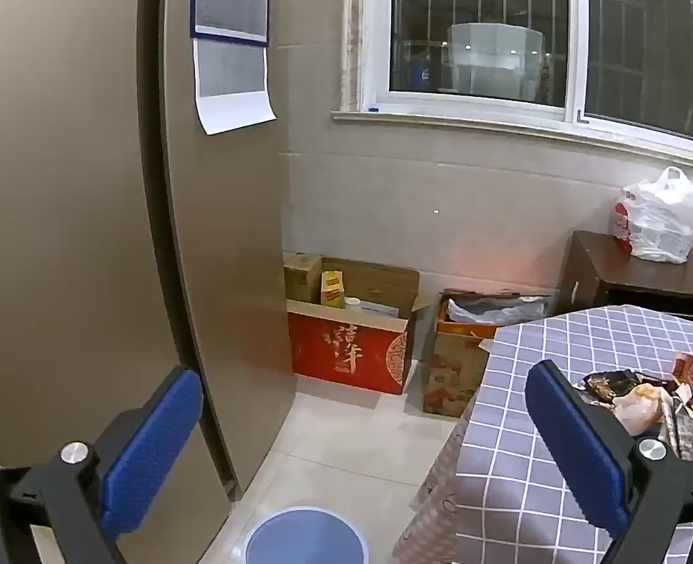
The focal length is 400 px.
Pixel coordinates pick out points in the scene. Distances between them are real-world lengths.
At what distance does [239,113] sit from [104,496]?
0.807 meters

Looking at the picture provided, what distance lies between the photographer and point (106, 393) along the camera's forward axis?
1.753 ft

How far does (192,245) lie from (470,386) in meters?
0.937

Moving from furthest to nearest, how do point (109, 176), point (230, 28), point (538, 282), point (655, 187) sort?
point (538, 282)
point (655, 187)
point (230, 28)
point (109, 176)

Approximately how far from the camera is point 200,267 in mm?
744

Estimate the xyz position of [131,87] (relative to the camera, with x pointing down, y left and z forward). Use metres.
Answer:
(-0.274, 0.317, 0.476)

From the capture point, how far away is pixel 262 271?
3.331ft

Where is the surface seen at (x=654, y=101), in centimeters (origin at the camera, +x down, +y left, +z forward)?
(-59.5, -104.4, 96.9)

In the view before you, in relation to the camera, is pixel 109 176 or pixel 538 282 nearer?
pixel 109 176

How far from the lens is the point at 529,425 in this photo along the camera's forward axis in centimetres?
38.1

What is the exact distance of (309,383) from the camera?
1.471 metres

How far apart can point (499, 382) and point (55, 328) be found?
0.569m

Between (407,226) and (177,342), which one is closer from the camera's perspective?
(177,342)

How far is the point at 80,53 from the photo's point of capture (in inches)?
14.49

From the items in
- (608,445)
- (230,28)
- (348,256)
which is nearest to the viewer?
(608,445)

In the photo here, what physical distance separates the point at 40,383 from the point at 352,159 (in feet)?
3.784

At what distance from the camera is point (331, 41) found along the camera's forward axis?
1.170 m

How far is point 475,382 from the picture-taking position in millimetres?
1208

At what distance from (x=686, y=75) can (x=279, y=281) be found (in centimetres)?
154.3

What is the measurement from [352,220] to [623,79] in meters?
1.095

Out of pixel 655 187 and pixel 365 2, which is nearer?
pixel 655 187

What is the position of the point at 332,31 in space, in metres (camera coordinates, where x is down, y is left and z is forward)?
(-0.823, 0.055, 1.151)

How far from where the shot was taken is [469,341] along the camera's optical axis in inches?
45.57
